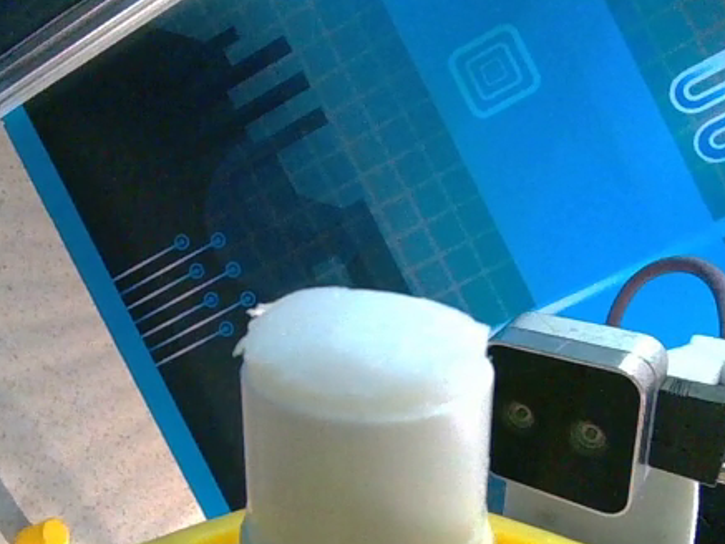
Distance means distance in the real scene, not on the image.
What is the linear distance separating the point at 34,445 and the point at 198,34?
46.4 cm

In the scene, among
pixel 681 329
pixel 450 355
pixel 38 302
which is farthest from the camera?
pixel 681 329

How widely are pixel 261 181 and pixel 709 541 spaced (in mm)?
591

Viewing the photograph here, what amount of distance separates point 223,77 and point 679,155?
18.99 inches

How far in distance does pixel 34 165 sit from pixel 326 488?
2.582 feet

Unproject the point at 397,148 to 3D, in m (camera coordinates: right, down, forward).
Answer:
(0.037, -0.130, 0.693)

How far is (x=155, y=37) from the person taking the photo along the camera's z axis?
2.395 ft

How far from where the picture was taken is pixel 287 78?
2.323 ft

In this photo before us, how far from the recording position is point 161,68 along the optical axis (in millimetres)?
731

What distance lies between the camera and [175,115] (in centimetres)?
73.2

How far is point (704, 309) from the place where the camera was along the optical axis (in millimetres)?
650

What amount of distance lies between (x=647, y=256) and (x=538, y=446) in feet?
1.816

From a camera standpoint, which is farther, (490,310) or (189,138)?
(189,138)

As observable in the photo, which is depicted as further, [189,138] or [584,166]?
[189,138]

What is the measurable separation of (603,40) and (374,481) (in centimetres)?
69.2

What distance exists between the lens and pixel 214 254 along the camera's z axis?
73.1 cm

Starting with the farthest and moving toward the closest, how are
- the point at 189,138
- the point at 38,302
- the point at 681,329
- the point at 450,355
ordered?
the point at 189,138 → the point at 681,329 → the point at 38,302 → the point at 450,355

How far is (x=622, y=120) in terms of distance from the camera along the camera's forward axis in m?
0.653

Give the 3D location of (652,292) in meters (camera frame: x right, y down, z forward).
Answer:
(0.295, 0.022, 0.658)

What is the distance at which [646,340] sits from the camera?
0.515ft

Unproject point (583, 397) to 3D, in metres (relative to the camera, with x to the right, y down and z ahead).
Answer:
(0.052, 0.030, 0.152)

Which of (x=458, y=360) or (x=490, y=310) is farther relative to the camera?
(x=490, y=310)

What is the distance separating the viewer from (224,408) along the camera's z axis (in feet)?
2.415
